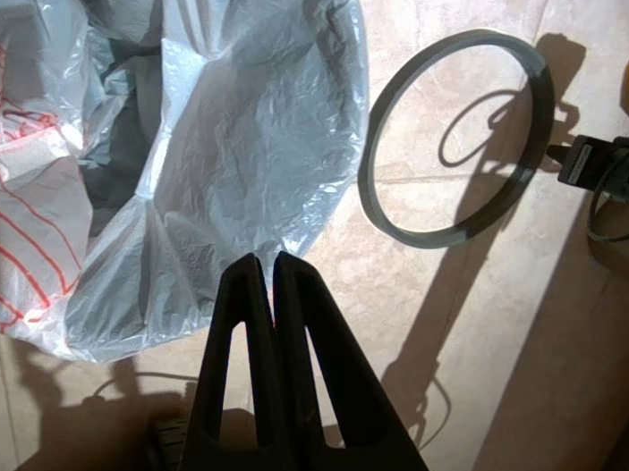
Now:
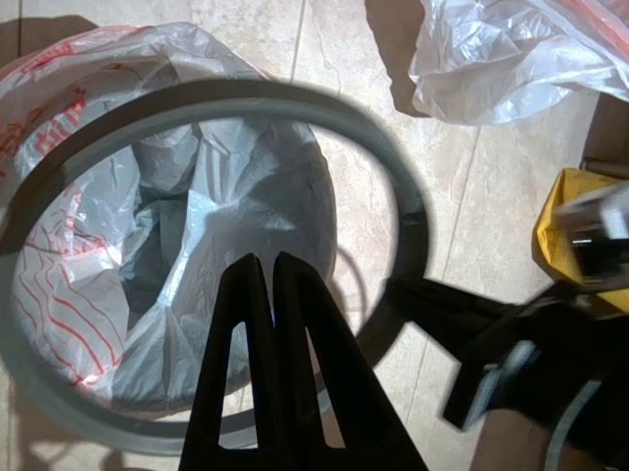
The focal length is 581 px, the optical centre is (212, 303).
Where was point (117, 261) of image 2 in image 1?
[77, 144]
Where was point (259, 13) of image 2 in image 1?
out of view
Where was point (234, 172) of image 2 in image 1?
[217, 5]
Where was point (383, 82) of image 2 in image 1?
out of view
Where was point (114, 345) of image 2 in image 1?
[64, 266]
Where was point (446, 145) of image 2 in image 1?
out of view
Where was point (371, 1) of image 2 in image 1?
out of view
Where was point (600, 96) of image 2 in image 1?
out of view
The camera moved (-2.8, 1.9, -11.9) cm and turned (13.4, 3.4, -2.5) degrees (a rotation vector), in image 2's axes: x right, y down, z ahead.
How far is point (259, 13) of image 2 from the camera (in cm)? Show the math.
Match in image 1: out of view, so can't triangulate
Depth by eye ≈ 64.8 cm
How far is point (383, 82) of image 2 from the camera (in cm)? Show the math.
Match in image 1: out of view, so can't triangulate
Depth by eye ≈ 72.2 cm
